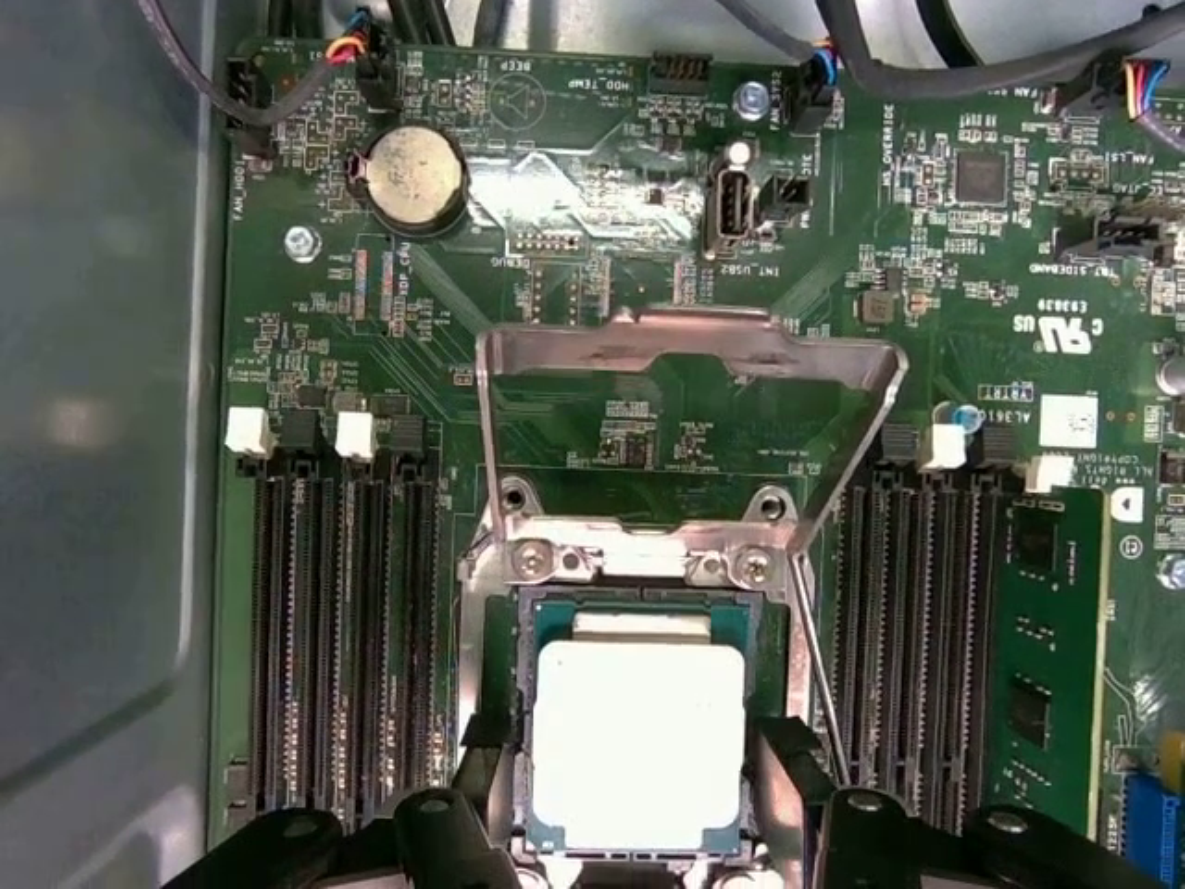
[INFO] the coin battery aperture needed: 23 mm.
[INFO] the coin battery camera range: 150 mm.
